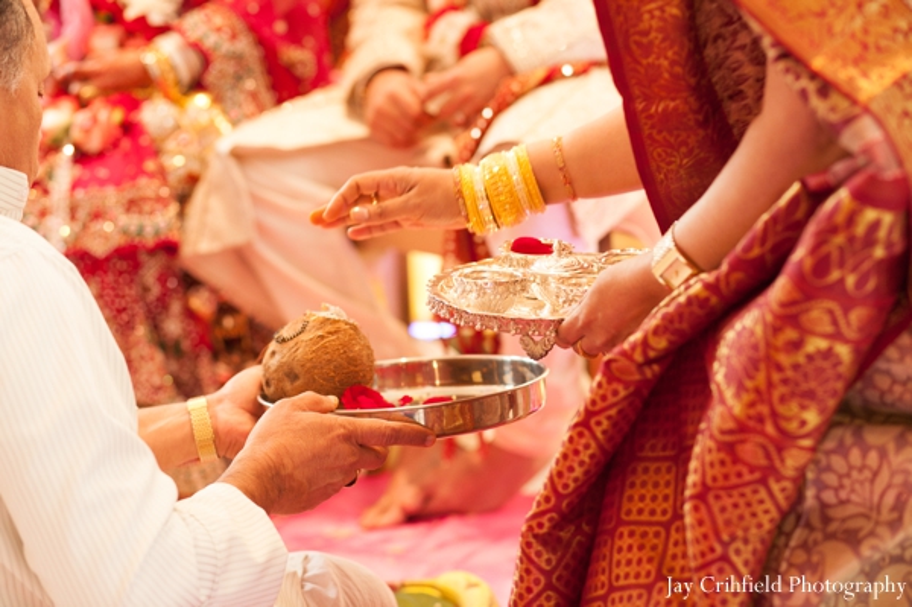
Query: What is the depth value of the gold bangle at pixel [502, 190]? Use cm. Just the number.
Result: 151.3
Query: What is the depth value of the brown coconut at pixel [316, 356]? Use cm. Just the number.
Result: 135.6
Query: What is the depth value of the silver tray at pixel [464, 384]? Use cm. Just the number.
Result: 151.4
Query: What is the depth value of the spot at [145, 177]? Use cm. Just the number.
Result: 225.3
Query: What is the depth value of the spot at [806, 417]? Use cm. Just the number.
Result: 106.1
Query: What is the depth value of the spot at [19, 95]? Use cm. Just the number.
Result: 121.8
